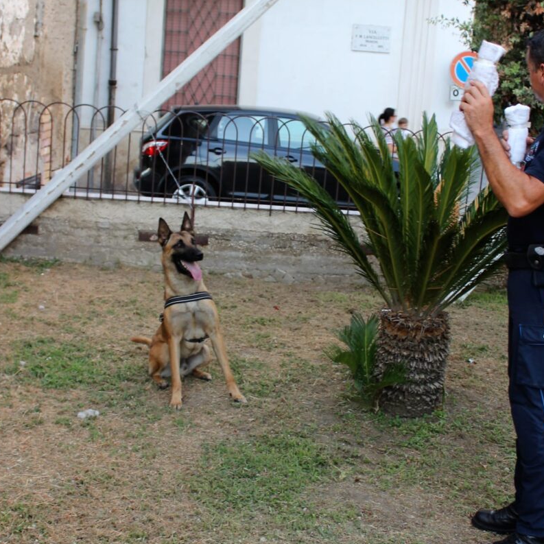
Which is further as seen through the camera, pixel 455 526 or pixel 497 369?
pixel 497 369

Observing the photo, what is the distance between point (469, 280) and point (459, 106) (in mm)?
1696

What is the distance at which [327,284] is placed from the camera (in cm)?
820

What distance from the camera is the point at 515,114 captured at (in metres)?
3.47

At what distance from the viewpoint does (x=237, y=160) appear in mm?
9624

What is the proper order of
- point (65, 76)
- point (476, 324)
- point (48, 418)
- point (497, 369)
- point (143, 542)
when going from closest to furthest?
1. point (143, 542)
2. point (48, 418)
3. point (497, 369)
4. point (476, 324)
5. point (65, 76)

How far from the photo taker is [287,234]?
8146mm

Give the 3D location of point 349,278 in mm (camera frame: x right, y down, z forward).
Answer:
(770, 61, 8217)

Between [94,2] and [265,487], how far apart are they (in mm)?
11542

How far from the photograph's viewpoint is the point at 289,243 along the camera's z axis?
8.16 m

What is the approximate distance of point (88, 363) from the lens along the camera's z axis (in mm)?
5654

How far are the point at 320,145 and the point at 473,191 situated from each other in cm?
237

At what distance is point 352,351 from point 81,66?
865 cm

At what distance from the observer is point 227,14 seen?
14.2 meters

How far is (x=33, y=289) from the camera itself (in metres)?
7.26

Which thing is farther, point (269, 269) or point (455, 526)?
point (269, 269)

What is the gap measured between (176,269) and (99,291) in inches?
89.8

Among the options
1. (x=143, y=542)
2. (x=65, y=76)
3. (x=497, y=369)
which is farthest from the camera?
(x=65, y=76)

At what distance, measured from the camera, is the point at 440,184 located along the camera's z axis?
4726 mm

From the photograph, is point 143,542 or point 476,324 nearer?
point 143,542

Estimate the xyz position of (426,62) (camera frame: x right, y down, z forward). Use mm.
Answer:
(2667, -3628, 14188)

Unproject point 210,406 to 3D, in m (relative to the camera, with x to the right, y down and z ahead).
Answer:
(-0.38, 0.84, 5.14)

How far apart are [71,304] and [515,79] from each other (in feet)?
13.8
